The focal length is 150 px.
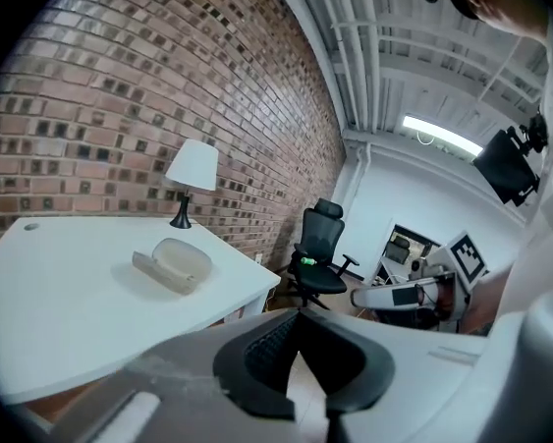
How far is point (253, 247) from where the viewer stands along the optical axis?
1329 millimetres

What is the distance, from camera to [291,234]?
1891mm

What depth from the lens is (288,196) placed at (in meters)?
1.512

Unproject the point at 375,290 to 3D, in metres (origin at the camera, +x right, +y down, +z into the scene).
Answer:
(0.116, 0.081, 0.141)

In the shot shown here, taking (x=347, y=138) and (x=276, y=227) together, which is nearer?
(x=276, y=227)

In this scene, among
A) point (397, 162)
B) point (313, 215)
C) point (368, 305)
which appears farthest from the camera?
point (397, 162)

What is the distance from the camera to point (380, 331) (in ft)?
0.177

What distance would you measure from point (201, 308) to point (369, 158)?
9.633 ft

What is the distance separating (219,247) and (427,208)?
10.644ft

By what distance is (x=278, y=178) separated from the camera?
4.178 feet

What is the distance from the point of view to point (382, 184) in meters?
2.326

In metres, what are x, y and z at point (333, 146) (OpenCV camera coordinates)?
(0.837, -1.146, 2.029)

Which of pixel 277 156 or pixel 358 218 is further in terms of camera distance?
pixel 358 218

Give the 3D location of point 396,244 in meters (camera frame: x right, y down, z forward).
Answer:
(2.095, 0.373, 2.102)

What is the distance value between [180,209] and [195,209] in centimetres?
16.5

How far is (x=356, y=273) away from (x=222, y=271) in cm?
282.2

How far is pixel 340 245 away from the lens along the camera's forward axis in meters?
2.682

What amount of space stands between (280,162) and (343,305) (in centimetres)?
185.6

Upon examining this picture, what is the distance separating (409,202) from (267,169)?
263.3 centimetres

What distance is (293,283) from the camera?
1.695 meters

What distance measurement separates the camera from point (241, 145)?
860 millimetres

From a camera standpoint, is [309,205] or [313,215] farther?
[309,205]

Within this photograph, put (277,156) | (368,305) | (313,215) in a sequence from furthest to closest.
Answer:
(313,215) → (277,156) → (368,305)
